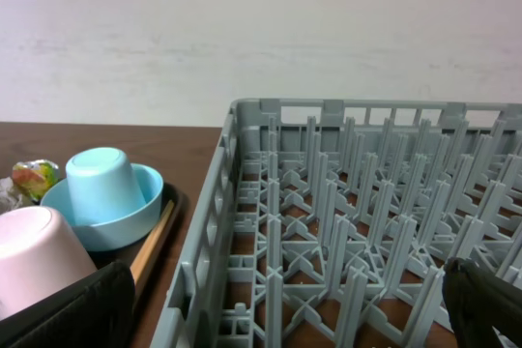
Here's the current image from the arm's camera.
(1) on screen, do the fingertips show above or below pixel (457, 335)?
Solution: above
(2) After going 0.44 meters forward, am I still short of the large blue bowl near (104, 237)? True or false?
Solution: false
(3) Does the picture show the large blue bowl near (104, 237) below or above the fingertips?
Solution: above
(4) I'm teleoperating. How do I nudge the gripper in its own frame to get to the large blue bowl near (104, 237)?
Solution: left: 17.4 centimeters, down: 11.4 centimeters, forward: 17.9 centimeters
